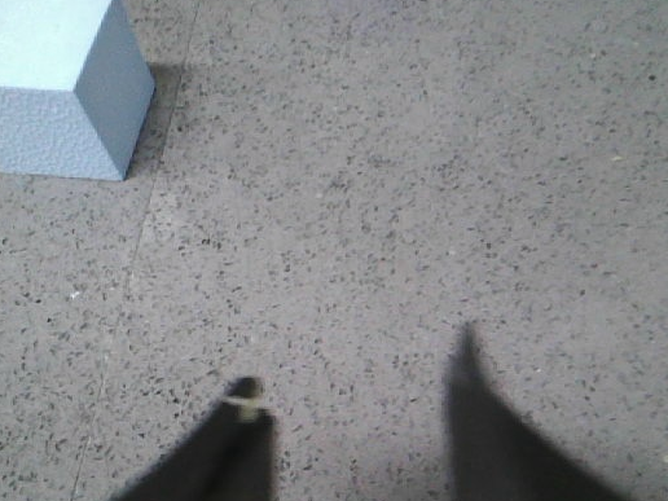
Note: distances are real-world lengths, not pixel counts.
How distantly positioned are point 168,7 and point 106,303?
180mm

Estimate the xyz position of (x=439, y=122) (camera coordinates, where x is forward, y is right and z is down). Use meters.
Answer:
(0.306, 0.051, -0.062)

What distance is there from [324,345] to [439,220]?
0.249 feet

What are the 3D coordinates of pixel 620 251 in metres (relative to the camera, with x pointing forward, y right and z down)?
(0.267, 0.120, 0.001)

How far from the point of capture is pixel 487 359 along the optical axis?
0.805ft

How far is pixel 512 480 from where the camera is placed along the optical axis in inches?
3.05

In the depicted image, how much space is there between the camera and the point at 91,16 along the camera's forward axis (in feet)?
0.873

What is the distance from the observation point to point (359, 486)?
22.3cm

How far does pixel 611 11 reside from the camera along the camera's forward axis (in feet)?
1.122

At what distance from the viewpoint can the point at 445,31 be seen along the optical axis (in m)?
0.338

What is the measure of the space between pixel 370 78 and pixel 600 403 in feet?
0.608

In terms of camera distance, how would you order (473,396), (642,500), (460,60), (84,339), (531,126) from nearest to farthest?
(473,396) → (642,500) → (84,339) → (531,126) → (460,60)

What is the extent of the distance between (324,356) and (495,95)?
15.9cm

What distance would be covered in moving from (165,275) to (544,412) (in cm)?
15.9

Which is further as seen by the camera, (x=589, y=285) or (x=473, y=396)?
(x=589, y=285)

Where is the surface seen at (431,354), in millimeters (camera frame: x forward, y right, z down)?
(247, 38, 40)

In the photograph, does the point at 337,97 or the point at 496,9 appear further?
the point at 496,9

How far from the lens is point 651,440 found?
0.228 metres

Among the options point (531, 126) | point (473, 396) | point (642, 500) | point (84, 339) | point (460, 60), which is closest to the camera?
point (473, 396)

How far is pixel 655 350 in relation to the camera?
0.804 feet

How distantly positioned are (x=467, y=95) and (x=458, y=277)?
0.337 ft

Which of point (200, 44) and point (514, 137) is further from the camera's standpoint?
point (200, 44)

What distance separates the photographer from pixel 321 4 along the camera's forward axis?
1.154ft
